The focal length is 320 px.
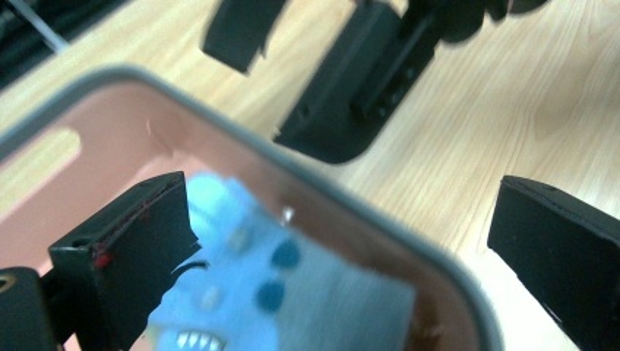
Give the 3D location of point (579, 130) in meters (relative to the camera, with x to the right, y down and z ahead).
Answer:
(0.205, -0.034, 0.239)

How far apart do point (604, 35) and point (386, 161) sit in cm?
23.4

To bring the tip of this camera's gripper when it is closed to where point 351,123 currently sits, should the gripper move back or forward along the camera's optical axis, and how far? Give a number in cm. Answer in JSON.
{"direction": "back", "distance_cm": 3.5}

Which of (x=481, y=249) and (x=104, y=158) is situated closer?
(x=481, y=249)

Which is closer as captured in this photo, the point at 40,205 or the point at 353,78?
the point at 353,78

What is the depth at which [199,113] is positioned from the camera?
18.1cm

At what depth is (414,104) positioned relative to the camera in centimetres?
27.0

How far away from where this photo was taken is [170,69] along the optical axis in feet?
1.086

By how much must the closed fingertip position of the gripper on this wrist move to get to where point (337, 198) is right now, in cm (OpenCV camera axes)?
(0.3, 0.3, 3.0)

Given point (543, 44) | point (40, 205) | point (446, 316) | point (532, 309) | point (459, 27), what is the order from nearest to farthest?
point (459, 27) < point (446, 316) < point (532, 309) < point (40, 205) < point (543, 44)

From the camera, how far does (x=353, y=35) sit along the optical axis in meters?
0.068

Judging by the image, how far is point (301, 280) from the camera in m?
0.145

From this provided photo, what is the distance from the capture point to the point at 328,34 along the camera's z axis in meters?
0.326

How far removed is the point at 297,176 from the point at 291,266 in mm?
43

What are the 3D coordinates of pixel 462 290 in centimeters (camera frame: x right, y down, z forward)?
(5.7, 4.3, 11.9)

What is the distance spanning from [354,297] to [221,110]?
21.7 cm

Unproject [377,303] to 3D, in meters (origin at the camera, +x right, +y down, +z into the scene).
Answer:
(0.029, 0.055, 0.136)

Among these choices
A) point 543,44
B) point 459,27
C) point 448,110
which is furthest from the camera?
point 543,44

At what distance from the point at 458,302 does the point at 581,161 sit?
182 millimetres

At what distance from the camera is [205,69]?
0.323 meters

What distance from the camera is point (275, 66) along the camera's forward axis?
0.313 m

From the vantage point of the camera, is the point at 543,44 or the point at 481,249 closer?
the point at 481,249

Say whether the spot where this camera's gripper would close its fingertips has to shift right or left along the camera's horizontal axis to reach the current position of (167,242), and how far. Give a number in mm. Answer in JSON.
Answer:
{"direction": "left", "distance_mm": 42}

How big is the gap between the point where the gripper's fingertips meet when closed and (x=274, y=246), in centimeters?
5.4

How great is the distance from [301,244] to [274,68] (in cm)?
21.5

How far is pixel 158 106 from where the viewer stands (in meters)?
0.220

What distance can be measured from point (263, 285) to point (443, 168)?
0.162 meters
